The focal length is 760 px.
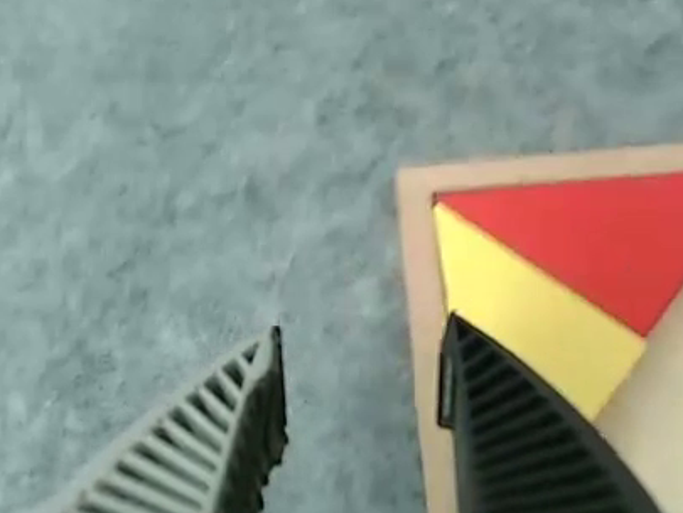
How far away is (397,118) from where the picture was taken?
0.248m

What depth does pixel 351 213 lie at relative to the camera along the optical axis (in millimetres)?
232

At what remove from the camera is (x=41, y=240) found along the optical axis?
237mm

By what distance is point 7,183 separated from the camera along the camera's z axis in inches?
9.82

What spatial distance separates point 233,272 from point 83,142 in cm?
7.4

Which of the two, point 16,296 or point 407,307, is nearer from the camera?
point 407,307

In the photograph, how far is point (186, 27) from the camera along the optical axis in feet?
0.907

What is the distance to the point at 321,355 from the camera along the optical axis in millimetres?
211

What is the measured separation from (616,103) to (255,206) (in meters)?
0.120

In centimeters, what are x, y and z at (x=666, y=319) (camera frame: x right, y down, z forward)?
(8.8, 1.7, 20.4)

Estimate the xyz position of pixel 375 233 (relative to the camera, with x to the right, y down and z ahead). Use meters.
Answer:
(0.010, -0.007, 0.228)

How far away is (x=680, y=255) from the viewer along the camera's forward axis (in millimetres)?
204

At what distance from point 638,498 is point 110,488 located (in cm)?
6.2

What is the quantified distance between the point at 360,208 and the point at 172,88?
0.271ft

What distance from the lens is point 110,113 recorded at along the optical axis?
0.852 feet

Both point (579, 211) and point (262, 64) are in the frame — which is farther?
point (262, 64)

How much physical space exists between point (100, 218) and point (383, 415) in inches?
4.26

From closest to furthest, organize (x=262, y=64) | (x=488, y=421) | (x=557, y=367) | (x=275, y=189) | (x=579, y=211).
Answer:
(x=488, y=421) → (x=557, y=367) → (x=579, y=211) → (x=275, y=189) → (x=262, y=64)

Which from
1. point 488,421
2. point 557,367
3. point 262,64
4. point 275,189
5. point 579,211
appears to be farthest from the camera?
point 262,64

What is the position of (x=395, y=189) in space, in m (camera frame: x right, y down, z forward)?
(0.017, -0.021, 0.235)

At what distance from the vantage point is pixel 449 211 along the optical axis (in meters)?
0.218

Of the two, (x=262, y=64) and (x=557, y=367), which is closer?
(x=557, y=367)

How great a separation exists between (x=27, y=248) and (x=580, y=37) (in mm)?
193
